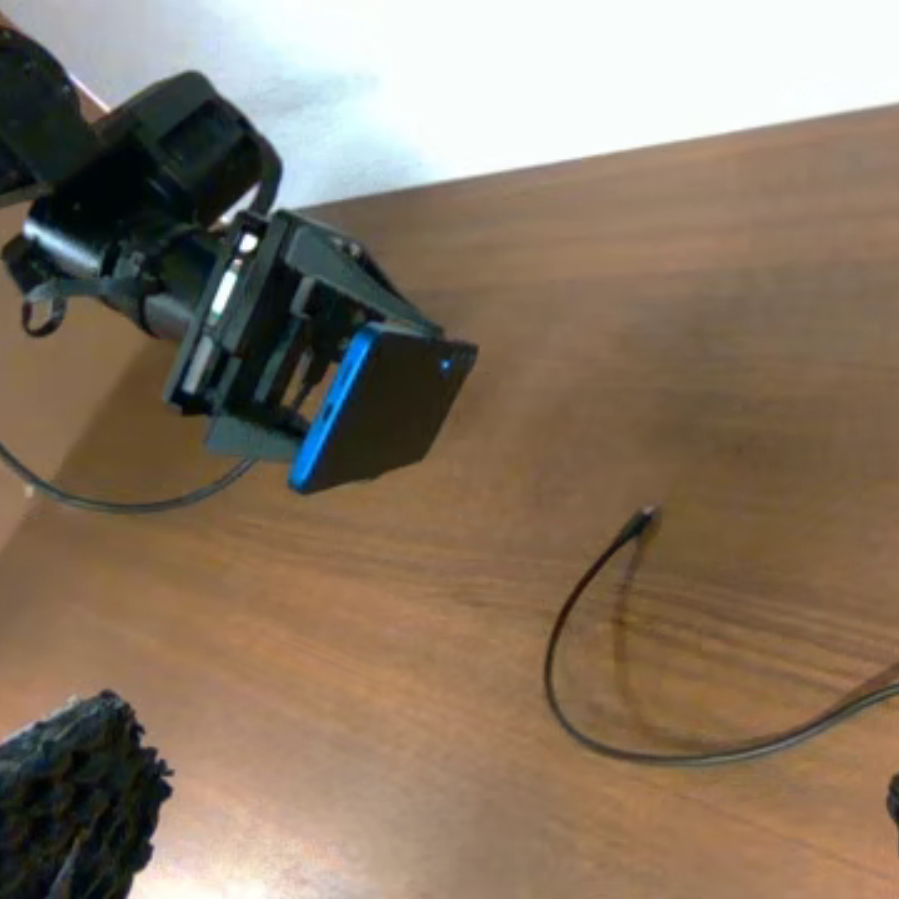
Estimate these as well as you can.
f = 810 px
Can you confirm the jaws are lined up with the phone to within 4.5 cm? No.
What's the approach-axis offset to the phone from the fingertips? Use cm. 26.5 cm.
